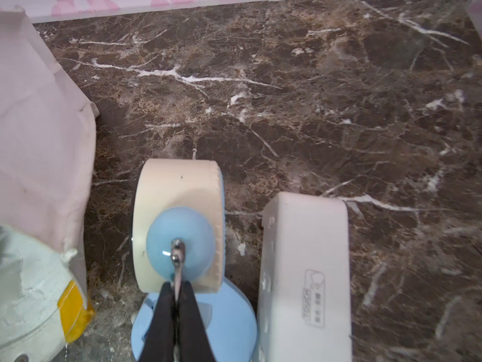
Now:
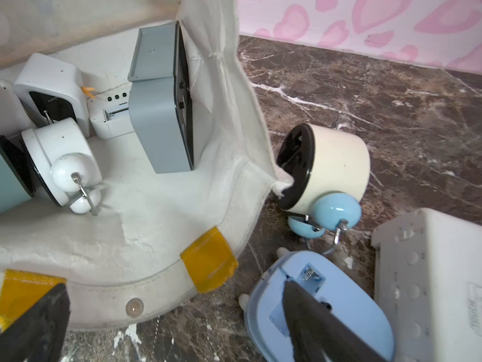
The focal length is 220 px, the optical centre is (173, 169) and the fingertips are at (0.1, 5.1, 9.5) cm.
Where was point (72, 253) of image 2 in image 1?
out of view
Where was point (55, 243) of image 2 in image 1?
out of view
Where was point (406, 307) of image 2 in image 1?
[265, 300]
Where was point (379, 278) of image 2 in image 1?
[261, 264]
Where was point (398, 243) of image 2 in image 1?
[269, 228]
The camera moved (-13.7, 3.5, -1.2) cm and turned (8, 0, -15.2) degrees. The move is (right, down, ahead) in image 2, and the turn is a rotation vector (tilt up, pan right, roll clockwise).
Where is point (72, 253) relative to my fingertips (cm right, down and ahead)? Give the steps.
In image 1: out of view, so can't triangulate
Depth ≈ 18.0 cm
Right of the camera ≈ -8.3 cm
Down from the camera ≈ 6.4 cm
Offset = (right, down, depth) - fingertips = (-8.3, 6.4, 18.0) - (0.1, 5.1, 9.5) = (-8.4, 1.3, 8.5) cm
Between the fingers? no
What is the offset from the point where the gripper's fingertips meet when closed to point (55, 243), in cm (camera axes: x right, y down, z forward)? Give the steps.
In image 1: out of view, so can't triangulate
Depth ≈ 17.9 cm
Right of the camera ≈ -9.6 cm
Down from the camera ≈ 5.6 cm
Offset = (right, down, depth) - fingertips = (-9.6, 5.6, 17.9) - (0.1, 5.1, 9.5) = (-9.7, 0.5, 8.4) cm
Between the fingers? no
